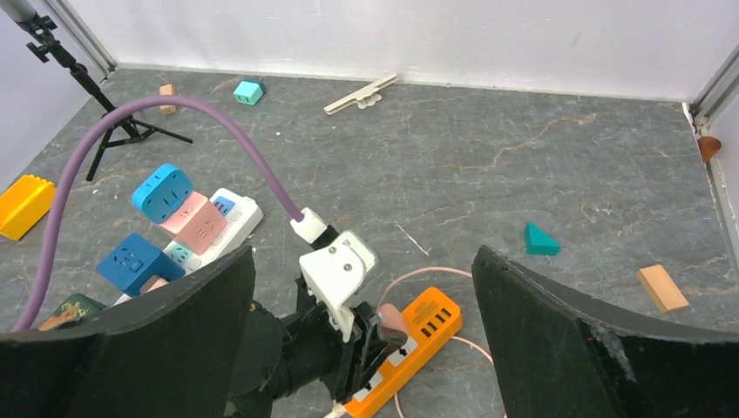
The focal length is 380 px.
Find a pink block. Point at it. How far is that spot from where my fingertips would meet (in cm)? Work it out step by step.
Where the fingertips would meet: pixel (363, 252), depth ≈ 15.0 cm
Pink block: pixel (193, 225), depth ≈ 47.0 cm
Forward = object depth − fingertip depth = 47.0 − 15.0 = 32.0 cm
Right of the fingertips ≈ -21.6 cm
Down from the fingertips ≈ 0.3 cm
Total distance = √(forward² + right² + down²) = √(32.0² + (-21.6)² + 0.3²) = 38.6 cm
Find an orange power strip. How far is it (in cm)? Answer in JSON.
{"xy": [432, 315], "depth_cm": 41.6}
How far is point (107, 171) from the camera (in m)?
0.66
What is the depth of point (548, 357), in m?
0.09
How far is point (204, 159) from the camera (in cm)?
64.2
